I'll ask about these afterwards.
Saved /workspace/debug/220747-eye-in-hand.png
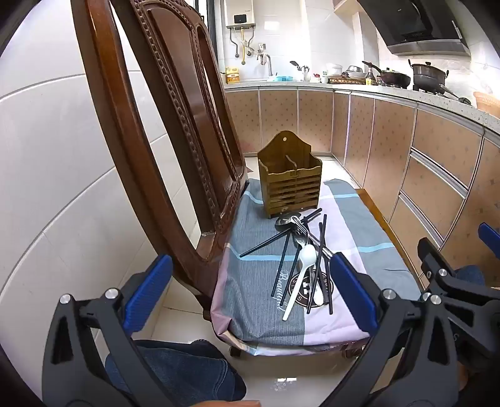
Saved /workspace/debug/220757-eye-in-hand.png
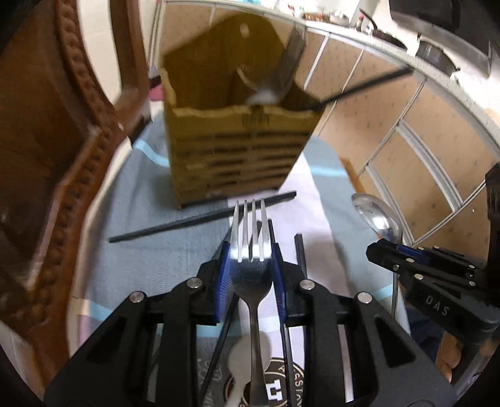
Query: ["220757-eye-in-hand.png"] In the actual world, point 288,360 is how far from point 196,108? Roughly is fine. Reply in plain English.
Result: Going straight from point 288,360 to point 196,108 covers 26 centimeters.
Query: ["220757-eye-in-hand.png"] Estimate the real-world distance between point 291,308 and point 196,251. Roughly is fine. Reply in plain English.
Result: The vector from point 291,308 to point 196,251 has a length of 14 centimeters.
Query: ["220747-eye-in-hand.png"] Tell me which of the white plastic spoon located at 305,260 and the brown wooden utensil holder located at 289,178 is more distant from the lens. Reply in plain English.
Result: Measured from the camera, the farther of the white plastic spoon located at 305,260 and the brown wooden utensil holder located at 289,178 is the brown wooden utensil holder.
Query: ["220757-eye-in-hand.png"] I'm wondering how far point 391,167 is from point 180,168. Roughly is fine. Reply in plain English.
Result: As the crow flies, point 180,168 to point 391,167 is 75 centimeters.
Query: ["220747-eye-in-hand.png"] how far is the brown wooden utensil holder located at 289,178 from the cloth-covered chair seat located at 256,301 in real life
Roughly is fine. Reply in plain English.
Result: The cloth-covered chair seat located at 256,301 and the brown wooden utensil holder located at 289,178 are 27 centimeters apart.
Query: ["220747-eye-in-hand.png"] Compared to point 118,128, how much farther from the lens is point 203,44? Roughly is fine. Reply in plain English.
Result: The depth gap between point 118,128 and the farther point 203,44 is 23 centimeters.
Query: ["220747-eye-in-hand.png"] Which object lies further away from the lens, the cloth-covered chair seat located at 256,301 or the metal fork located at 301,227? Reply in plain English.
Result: As for the cloth-covered chair seat located at 256,301 and the metal fork located at 301,227, the farther away is the metal fork.
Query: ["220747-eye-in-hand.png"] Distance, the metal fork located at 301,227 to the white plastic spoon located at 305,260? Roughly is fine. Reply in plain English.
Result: Between the metal fork located at 301,227 and the white plastic spoon located at 305,260, the distance is 10 centimeters.
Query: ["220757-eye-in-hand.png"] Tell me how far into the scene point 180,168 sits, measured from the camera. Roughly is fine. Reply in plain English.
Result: Point 180,168 appears at a camera distance of 16 centimeters.
